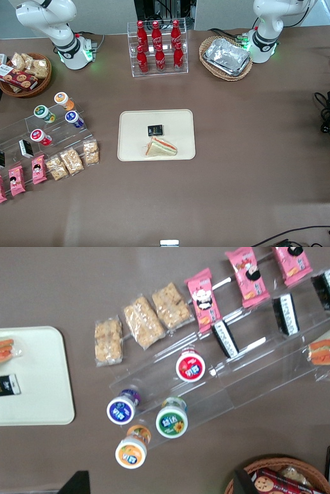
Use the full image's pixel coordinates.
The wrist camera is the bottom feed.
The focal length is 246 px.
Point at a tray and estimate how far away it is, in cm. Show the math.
Position in the image: (36, 381)
Edge pixels: (22, 327), (24, 424)
Size in the image = √((24 - 22)² + (424 - 327)²) = 97 px
Physical size ≈ 27.3 cm
Depth = focal length · physical size / size in the image = 246 · 27.3 / 97 = 69.2 cm
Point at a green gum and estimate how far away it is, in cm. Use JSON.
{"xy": [172, 421], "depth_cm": 42.4}
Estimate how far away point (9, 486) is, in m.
0.751
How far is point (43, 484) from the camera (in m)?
0.743
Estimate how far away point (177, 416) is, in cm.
42.1
